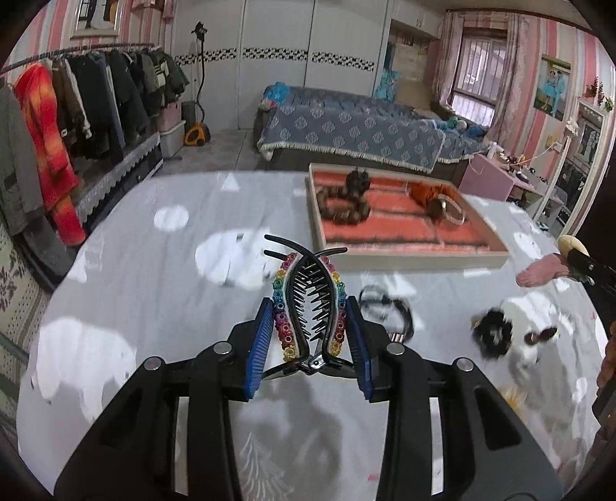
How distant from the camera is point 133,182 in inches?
60.99

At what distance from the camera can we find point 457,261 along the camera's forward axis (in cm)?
28.5

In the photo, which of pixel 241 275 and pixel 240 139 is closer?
pixel 241 275

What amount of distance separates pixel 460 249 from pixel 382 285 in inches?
7.19

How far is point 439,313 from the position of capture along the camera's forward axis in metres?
0.24

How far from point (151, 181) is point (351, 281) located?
0.42 meters

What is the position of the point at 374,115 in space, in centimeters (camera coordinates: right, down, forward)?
(44.5, -86.7, 138.6)

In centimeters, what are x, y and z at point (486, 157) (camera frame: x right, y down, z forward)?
(154.9, -76.1, 152.7)

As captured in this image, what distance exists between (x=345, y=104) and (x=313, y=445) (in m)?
3.16

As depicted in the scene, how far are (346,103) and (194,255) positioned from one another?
3.10m

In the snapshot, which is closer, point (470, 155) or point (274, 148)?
point (274, 148)

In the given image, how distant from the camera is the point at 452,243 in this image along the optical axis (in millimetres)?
345

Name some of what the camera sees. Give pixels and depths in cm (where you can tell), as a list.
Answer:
- dark scrunchie [357, 180]: 40.2 cm
- black scrunchie [493, 335]: 19.7 cm
- black hair band [388, 308]
- grey cloud-print cloth [154, 293]: 22.0 cm
- brown bead bracelet [342, 204]
- shallow tray [408, 263]: 27.7 cm

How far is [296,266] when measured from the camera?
0.13 metres

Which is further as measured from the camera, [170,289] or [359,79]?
[359,79]

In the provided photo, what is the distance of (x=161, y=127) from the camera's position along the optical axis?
200.2 centimetres

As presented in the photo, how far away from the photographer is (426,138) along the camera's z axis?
1.48 m

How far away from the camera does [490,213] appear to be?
1.481 ft
